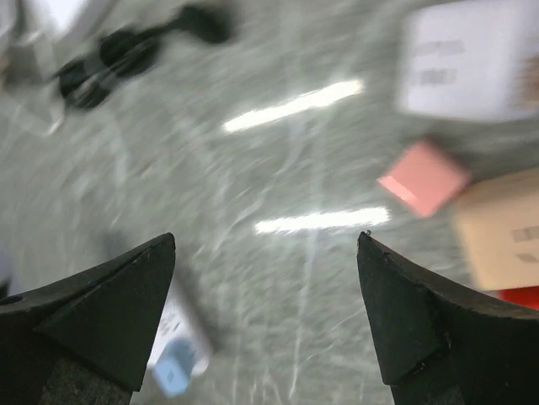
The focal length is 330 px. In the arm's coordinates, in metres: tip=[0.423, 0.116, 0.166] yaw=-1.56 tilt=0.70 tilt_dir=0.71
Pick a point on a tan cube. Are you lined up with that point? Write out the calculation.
Tan cube: pixel (497, 213)
Spot straight below the gripper: (357, 167)
Gap right in the picture ≈ 0.095 m
Gap up in the picture ≈ -0.002 m
Picture right, in the arm's axes = (cos(yaw), sin(yaw)) = (cos(-1.56), sin(-1.56)) = (0.011, -1.000)
Picture up, in the arm's axes = (-sin(yaw), cos(yaw)) = (1.000, 0.011)
Move = gap right × picture right + gap up × picture up = 0.095 × (0.011, -1.000) + (-0.002) × (1.000, 0.011) = (-0.001, -0.095) m
New position = tip + move = (0.423, 0.116) + (-0.001, -0.095) = (0.422, 0.021) m
Length of the move = √((-0.001)² + (-0.095)²) = 0.095 m
Lined up (within 0.02 m)? 0.095 ≥ 0.02, so no
